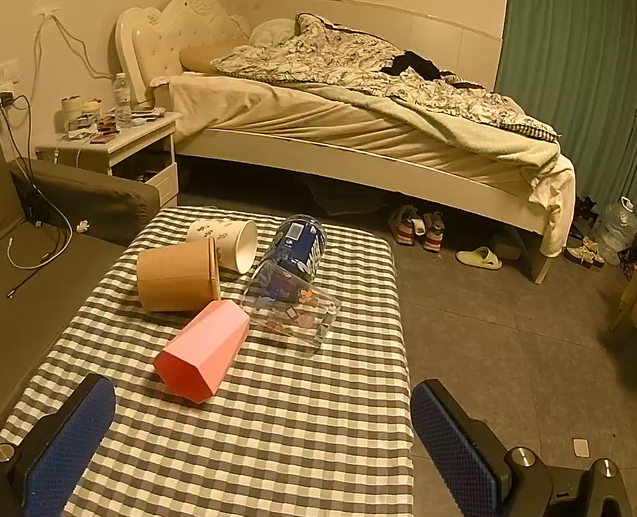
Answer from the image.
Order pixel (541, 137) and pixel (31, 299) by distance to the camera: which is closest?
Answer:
pixel (31, 299)
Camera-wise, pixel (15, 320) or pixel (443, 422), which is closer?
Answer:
pixel (443, 422)
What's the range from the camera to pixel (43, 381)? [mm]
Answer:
273 mm
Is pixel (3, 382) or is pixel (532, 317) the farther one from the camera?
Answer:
pixel (532, 317)
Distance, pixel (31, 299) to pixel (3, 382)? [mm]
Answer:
228 mm
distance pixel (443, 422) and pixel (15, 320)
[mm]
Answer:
818 mm
